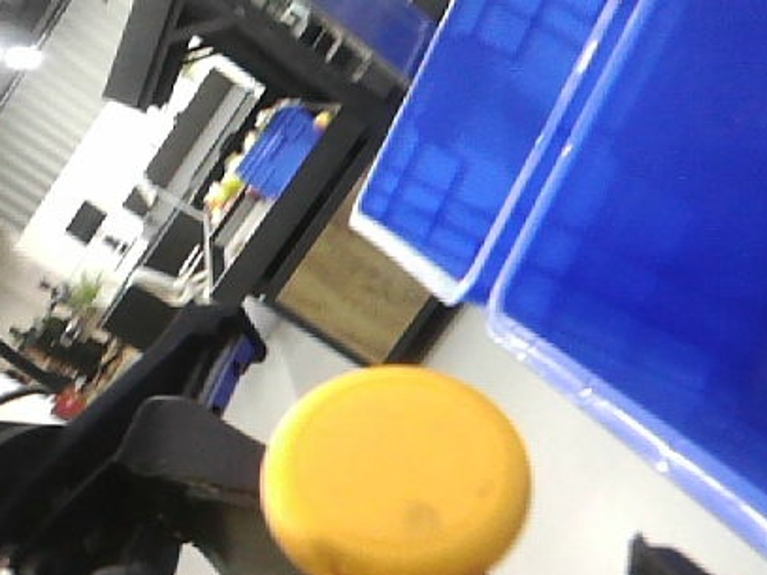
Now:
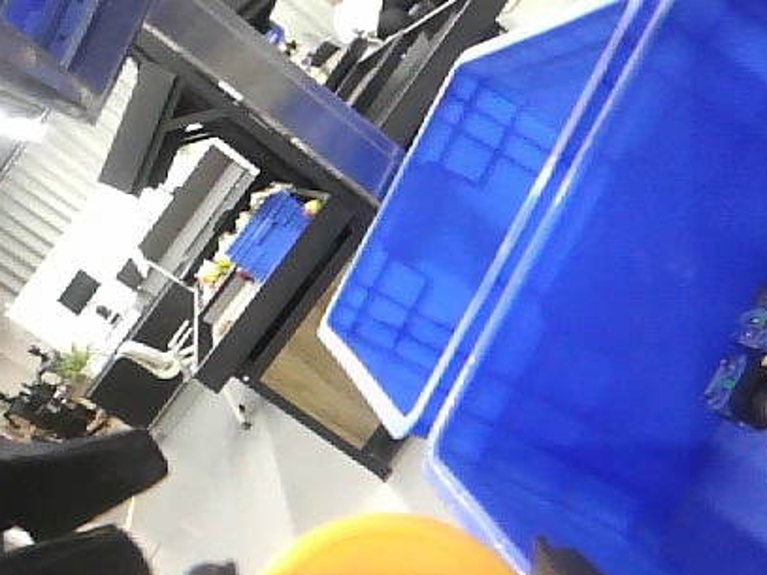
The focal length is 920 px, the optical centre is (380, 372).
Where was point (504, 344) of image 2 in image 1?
[573, 190]
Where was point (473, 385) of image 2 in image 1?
[539, 236]
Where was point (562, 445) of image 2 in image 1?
[634, 301]
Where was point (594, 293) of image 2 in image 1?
[670, 131]
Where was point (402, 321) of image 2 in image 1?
[437, 207]
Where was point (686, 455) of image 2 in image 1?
[766, 309]
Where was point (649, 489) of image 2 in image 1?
[725, 347]
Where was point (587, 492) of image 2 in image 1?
[659, 352]
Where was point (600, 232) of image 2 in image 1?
[677, 63]
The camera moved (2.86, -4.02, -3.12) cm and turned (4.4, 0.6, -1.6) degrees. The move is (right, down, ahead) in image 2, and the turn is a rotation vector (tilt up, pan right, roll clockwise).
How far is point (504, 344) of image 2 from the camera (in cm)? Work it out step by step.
Same point in image 1: (573, 190)
Lens distortion: small
With the camera's turn undone = (573, 190) rotated by (-4.4, -0.6, 1.6) degrees = (565, 268)
Parallax in y = 268 − 344 = -76 px
Pixels from centre = 268 − 372 = -104 px
Depth = (focal length × move down − pixels from centre × move ahead) / parallax = (920 × (-4.02) − (-104) × (-3.12)) / (-76) = (-3698.4 − 324.48) / (-76) = -4022.88 / (-76) = 52.9 cm
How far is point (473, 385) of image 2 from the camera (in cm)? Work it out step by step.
Same point in image 1: (539, 236)
Lens distortion: small
With the camera's turn undone = (539, 236) rotated by (-4.4, -0.6, 1.6) degrees = (531, 312)
Parallax in y = 312 − 385 = -73 px
Pixels from centre = 312 − 372 = -60 px
Depth = (focal length × move down − pixels from centre × move ahead) / parallax = (920 × (-4.02) − (-60) × (-3.12)) / (-73) = (-3698.4 − 187.2) / (-73) = -3885.6 / (-73) = 53.2 cm
